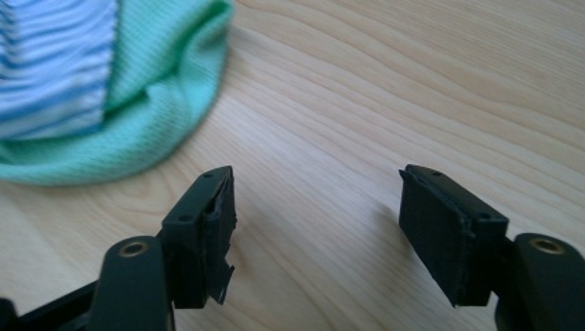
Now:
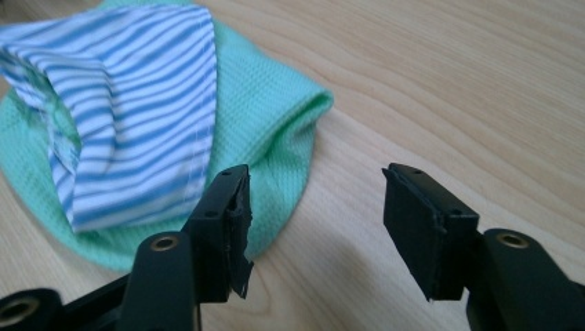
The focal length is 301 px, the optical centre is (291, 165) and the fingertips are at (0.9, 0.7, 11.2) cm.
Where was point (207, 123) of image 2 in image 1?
[107, 39]
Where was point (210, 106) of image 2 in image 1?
[110, 25]
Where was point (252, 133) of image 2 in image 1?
[153, 46]
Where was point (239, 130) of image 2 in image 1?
[141, 45]
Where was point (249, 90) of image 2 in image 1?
[150, 6]
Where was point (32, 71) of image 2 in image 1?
out of view
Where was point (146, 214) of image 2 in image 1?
[40, 126]
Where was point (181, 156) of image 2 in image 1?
[76, 69]
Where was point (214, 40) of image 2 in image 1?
out of view
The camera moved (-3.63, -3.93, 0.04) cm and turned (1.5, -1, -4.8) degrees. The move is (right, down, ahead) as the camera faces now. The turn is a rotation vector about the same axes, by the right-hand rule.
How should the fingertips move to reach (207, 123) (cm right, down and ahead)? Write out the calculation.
Same point in image 1: (107, 39)
Lens distortion: small
With the camera's turn undone = (107, 39) rotated by (-1.5, 1, 4.8) degrees = (127, 35)
Shift in y = 35 − 123 = -88 px
Pixels from centre = 35 − 165 = -130 px
Depth = (focal length × move down − pixels from centre × move ahead) / shift = (301 × (-3.93) − (-130) × 0.04) / (-88) = (-1182.93 − (-5.2)) / (-88) = -1177.73 / (-88) = 13.4 cm
Right of the camera = (x − centre x) × depth / focal length = (207 − 291) × 13.4 / 301 = -3.7 cm
Down from the camera = (y − centre y) × depth / focal length = (123 − 165) × 13.4 / 301 = -1.9 cm
Offset = (right, down, depth) − fingertips = (-3.7, -1.9, 13.4) − (0.9, 0.7, 11.2) = (-4.6, -2.6, 2.2) cm
Between the fingers? no
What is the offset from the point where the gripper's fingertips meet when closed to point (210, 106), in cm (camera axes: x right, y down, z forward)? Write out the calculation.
Same point in image 1: (110, 25)
Lens distortion: small
With the camera's turn undone = (110, 25) rotated by (-1.5, 1, 4.8) degrees = (131, 22)
Shift in y = 22 − 106 = -84 px
Pixels from centre = 22 − 165 = -143 px
Depth = (focal length × move down − pixels from centre × move ahead) / shift = (301 × (-3.93) − (-143) × 0.04) / (-84) = (-1182.93 − (-5.72)) / (-84) = -1177.21 / (-84) = 14.0 cm
Right of the camera = (x − centre x) × depth / focal length = (210 − 291) × 14.0 / 301 = -3.8 cm
Down from the camera = (y − centre y) × depth / focal length = (106 − 165) × 14.0 / 301 = -2.7 cm
Offset = (right, down, depth) − fingertips = (-3.8, -2.7, 14.0) − (0.9, 0.7, 11.2) = (-4.7, -3.4, 2.8) cm
Between the fingers? no
